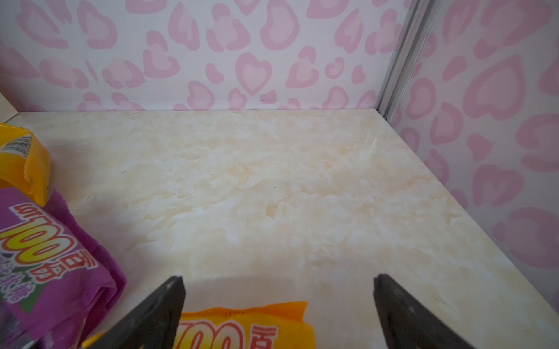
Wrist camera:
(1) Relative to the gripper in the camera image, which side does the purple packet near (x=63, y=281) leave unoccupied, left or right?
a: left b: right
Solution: b
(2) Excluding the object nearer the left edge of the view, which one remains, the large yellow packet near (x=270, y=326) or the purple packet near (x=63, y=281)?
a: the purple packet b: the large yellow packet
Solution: b
